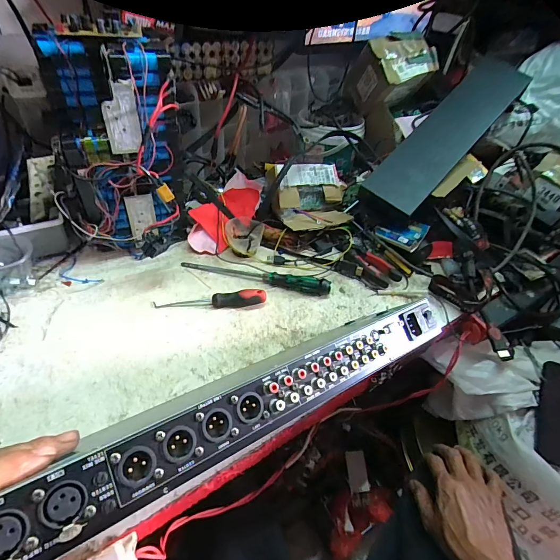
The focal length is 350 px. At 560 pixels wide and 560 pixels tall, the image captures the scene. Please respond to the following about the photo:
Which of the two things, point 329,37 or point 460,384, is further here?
point 329,37

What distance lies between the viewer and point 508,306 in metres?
0.58

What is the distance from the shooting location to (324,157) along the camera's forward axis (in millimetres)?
719

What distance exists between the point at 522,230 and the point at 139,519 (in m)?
0.68

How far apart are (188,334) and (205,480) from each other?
184 millimetres

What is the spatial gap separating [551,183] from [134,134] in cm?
68.2

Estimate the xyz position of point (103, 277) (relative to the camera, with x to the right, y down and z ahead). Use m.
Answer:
(-0.269, -0.004, 0.538)

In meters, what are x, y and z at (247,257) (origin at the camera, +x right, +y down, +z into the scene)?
(-0.055, -0.038, 0.598)

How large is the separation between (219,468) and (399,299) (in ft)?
1.18

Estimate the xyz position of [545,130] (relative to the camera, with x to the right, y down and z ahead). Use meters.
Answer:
(0.545, -0.307, 0.722)

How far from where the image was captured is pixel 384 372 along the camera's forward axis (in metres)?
0.47

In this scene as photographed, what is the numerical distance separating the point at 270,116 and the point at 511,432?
2.353 ft

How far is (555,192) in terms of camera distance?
61.9 centimetres

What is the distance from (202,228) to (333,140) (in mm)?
319

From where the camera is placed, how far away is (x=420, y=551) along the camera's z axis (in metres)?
0.50

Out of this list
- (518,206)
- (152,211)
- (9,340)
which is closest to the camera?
(9,340)

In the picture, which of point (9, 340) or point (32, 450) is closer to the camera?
point (32, 450)

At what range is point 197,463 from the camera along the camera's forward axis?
0.23 meters

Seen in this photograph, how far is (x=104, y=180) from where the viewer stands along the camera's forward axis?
1.584 feet

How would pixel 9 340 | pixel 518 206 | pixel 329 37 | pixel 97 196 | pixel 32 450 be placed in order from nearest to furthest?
pixel 32 450 → pixel 9 340 → pixel 97 196 → pixel 518 206 → pixel 329 37

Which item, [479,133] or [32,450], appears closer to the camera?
[32,450]

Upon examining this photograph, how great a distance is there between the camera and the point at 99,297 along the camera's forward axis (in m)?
0.51

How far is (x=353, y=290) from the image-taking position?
1.860 ft
